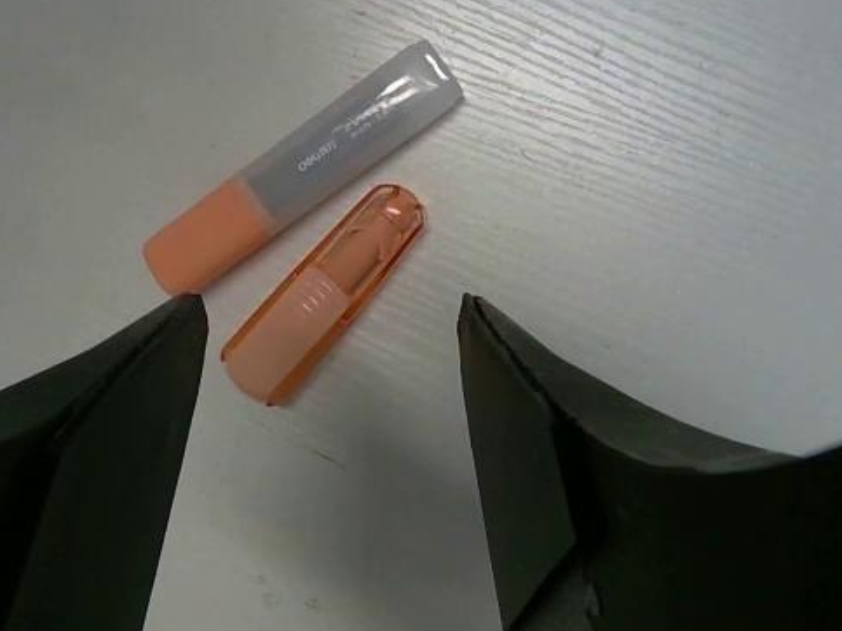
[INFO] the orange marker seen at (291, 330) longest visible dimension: 8.4 cm
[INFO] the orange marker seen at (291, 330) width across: 2.4 cm
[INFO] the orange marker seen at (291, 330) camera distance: 22.0 cm
